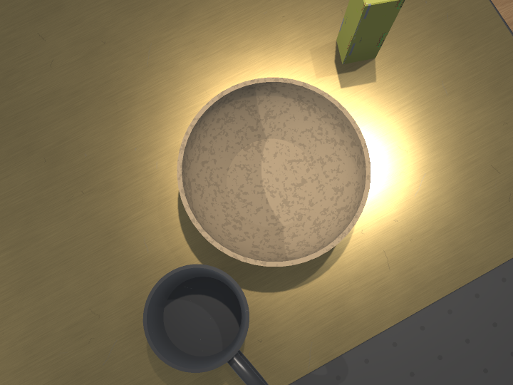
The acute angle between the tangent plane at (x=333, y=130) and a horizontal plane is 58°.
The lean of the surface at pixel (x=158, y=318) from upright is 7°.
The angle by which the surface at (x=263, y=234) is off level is 39°.
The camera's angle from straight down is 11°.
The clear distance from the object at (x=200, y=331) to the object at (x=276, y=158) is 12 mm.
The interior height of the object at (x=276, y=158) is 47 mm.
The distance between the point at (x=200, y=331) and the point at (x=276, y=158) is 150 mm.
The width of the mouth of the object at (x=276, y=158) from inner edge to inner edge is 135 mm.
